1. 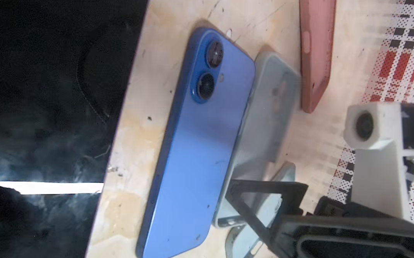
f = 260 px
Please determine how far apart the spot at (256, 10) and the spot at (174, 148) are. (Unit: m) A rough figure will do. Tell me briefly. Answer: Looks like 0.12 m.
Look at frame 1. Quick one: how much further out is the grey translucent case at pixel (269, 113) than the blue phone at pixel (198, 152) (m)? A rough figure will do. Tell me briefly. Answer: Close to 0.07 m.
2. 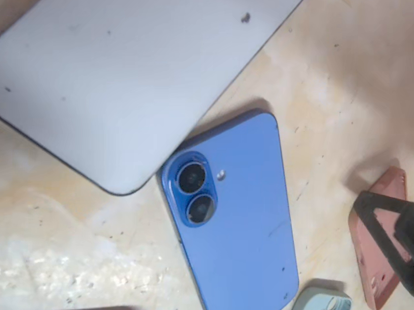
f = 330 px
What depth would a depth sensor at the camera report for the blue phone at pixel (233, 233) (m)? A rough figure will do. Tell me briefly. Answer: Maybe 0.19 m.
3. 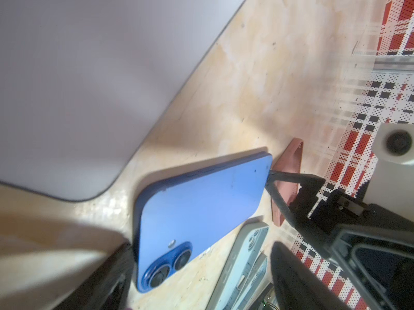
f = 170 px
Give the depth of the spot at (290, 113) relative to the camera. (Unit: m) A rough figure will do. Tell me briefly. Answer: The depth is 0.20 m.
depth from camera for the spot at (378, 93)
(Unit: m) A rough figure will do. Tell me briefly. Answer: Estimated at 0.62 m.
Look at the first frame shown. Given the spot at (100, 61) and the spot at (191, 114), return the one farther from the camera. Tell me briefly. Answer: That's the spot at (191, 114).
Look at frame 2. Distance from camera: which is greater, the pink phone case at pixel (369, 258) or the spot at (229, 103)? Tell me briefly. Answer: The pink phone case at pixel (369, 258) sits farther back.
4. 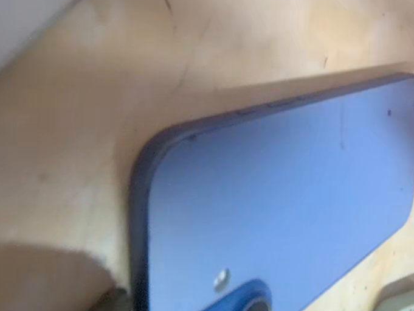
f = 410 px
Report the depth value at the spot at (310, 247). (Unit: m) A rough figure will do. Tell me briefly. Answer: Close to 0.14 m.
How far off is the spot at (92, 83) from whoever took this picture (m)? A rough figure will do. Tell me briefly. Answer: The camera is 0.09 m from the spot at (92, 83).
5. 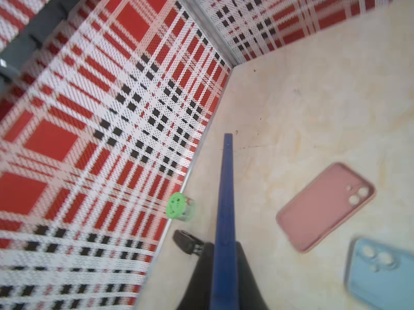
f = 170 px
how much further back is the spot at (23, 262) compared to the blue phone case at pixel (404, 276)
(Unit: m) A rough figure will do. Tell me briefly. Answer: Just about 0.21 m.
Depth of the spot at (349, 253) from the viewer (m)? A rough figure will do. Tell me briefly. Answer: The spot at (349, 253) sits about 0.23 m away.
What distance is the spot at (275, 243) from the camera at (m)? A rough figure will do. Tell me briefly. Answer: Looks like 0.31 m.
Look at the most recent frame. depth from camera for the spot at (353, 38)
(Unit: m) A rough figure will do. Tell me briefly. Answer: Looks like 0.37 m.
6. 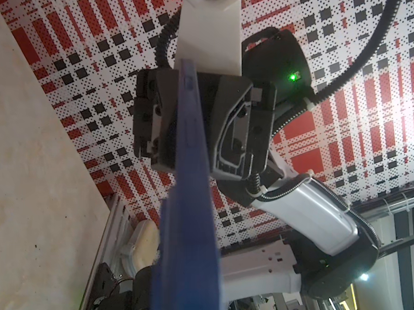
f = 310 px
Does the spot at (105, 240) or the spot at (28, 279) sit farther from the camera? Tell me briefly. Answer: Probably the spot at (105, 240).
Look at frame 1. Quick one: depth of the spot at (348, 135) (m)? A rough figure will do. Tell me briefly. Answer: Maybe 0.20 m.
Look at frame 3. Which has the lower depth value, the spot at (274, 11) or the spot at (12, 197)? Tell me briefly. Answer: The spot at (12, 197) is in front.
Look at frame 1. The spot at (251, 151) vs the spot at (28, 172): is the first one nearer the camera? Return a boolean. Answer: False
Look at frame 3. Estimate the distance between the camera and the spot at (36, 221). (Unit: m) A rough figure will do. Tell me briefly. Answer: It's about 0.06 m away.
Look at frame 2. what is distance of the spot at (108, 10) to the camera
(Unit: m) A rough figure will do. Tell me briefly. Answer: Approximately 0.13 m.
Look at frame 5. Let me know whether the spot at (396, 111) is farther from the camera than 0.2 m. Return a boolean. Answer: True
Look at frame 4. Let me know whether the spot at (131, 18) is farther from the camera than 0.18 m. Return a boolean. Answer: False
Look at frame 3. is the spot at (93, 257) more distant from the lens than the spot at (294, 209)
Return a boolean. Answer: False
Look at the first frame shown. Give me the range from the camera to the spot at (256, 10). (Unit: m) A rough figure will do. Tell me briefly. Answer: Somewhere near 0.20 m.
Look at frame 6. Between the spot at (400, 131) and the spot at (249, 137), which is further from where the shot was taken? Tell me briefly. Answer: The spot at (400, 131), by depth.
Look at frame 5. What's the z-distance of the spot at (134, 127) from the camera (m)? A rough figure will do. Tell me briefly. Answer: I'd say 0.54 m.
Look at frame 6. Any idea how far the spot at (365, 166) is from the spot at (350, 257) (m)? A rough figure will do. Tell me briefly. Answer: approx 0.43 m
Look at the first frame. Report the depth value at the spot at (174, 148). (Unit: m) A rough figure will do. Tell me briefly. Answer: I'd estimate 0.16 m.
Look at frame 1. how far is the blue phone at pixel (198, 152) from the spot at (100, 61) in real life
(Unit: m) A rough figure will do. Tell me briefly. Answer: Roughly 0.09 m.
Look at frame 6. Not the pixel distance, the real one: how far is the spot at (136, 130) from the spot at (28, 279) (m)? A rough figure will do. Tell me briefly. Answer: approx 0.30 m
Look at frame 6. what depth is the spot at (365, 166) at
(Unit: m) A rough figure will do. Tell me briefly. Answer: It's roughly 0.81 m from the lens.
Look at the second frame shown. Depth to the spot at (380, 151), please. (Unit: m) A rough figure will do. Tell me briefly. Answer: I'd estimate 0.26 m.
